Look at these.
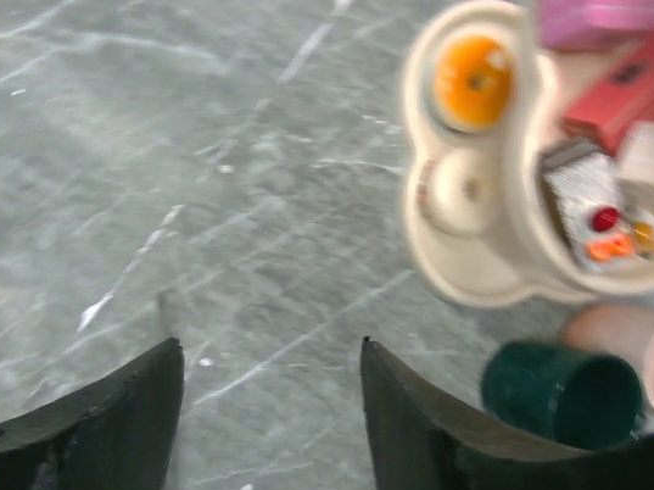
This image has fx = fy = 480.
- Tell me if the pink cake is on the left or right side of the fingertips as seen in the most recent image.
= right
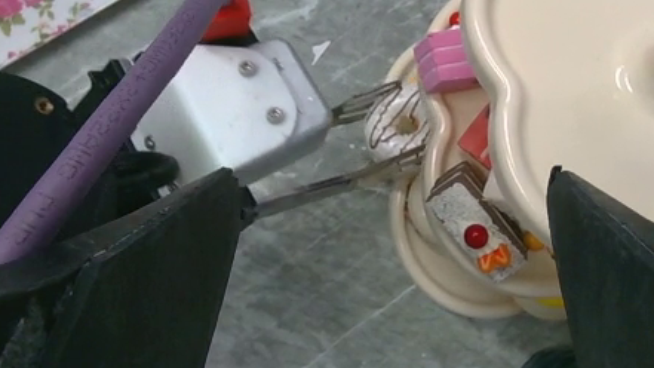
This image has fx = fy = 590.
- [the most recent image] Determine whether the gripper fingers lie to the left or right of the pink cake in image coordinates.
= left
